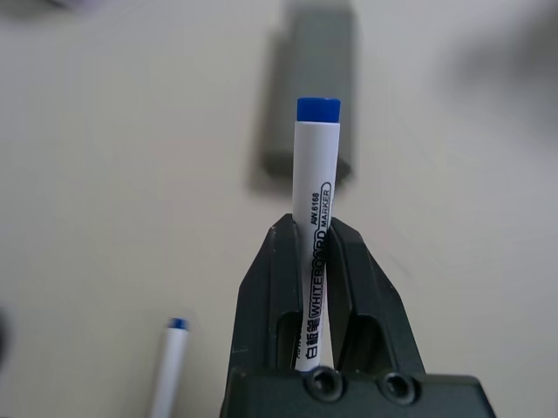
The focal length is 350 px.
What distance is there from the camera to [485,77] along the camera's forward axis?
30.9cm

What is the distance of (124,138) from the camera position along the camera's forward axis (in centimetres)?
25.4

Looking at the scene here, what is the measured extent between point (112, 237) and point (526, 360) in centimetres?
27.0

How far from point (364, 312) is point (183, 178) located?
0.192 meters

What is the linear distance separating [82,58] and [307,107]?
26.7cm

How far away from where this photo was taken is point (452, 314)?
0.711ft

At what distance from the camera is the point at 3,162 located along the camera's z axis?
23.9cm

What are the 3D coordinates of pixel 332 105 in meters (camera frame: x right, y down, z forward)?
(0.016, -0.032, 0.103)

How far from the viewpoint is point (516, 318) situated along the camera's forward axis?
0.718 ft

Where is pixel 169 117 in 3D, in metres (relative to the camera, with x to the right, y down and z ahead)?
(-0.084, -0.073, 0.265)

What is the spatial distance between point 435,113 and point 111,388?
30.3cm

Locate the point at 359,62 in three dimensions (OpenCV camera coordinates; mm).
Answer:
(72, -133, 306)

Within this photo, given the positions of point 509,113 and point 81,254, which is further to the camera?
point 509,113

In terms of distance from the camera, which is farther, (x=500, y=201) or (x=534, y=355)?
(x=500, y=201)

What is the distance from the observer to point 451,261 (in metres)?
0.232

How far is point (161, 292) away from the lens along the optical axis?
0.210 meters

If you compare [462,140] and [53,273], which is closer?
[53,273]

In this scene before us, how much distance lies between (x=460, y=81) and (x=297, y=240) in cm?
28.2

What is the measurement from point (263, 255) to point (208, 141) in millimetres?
176

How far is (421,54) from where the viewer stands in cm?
31.6

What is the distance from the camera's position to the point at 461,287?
0.737 feet
